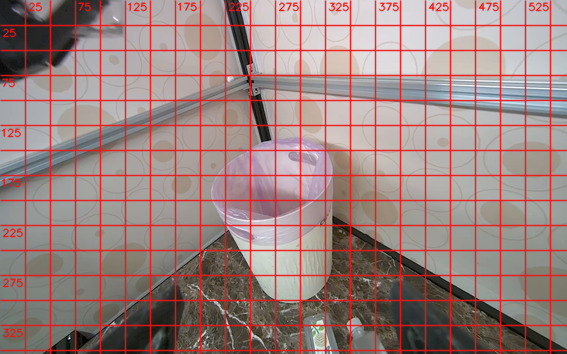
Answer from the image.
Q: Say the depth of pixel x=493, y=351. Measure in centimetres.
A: 40.5cm
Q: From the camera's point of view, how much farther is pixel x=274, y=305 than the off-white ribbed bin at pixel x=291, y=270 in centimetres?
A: 9.7cm
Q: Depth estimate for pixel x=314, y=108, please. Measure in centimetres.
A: 58.7cm
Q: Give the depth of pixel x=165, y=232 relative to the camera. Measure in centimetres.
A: 68.7cm
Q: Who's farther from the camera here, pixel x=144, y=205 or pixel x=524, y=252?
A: pixel x=144, y=205
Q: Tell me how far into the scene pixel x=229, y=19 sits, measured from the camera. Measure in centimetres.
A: 61.3cm
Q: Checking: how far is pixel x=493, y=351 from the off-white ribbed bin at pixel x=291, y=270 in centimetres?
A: 39.9cm
